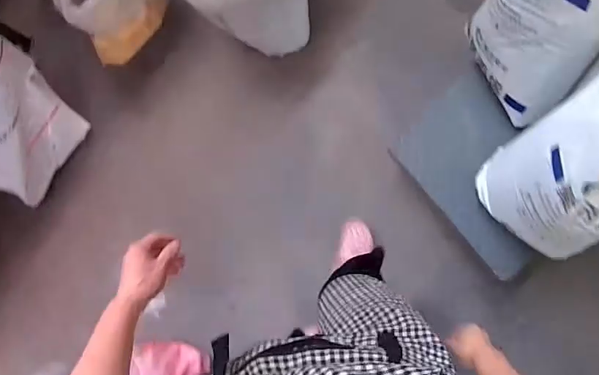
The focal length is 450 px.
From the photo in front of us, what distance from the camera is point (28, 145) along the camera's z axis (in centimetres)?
133.1

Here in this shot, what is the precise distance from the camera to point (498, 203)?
1.14 m

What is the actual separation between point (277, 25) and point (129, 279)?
95.4 centimetres

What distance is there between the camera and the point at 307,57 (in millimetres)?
1463

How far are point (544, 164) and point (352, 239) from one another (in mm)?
615

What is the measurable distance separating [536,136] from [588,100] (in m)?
0.20

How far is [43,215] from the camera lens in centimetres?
147.5

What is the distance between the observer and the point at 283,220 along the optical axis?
4.550ft

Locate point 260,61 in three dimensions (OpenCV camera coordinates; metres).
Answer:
(-0.128, -0.415, 1.444)

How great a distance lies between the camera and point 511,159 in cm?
108.4

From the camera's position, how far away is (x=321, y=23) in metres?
1.55

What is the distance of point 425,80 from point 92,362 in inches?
48.39

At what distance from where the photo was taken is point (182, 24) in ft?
4.95

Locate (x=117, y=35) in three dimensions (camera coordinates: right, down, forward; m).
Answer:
(-0.631, -0.521, 1.404)

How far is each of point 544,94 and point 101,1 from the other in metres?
1.33

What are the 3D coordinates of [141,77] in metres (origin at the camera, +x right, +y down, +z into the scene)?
(-0.572, -0.393, 1.525)

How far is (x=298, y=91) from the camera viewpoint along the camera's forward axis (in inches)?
55.51
